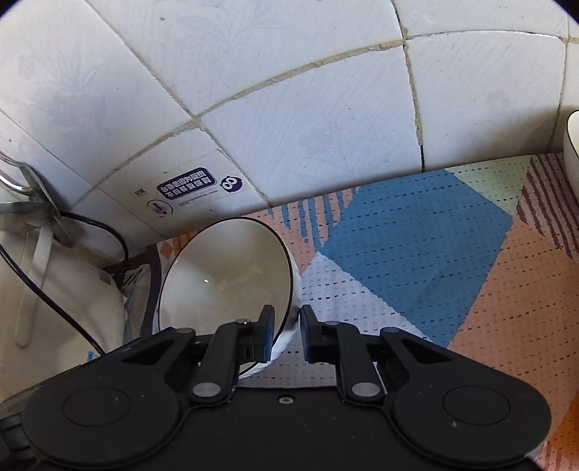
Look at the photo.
Give a pixel on a patterned mat, and its distance along the optical axis in millimetres. It may not be in the frame, in which case answer "N/A".
(415, 253), 186 millimeters

How much distance separates the camera from the spot at (497, 332) (millimetres)?
about 136 millimeters

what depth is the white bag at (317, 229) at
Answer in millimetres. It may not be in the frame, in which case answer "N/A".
N/A

Point to a white bowl, then give the depth in millimetres. It may not be in the frame, in which case answer "N/A".
(224, 275), 192 millimeters

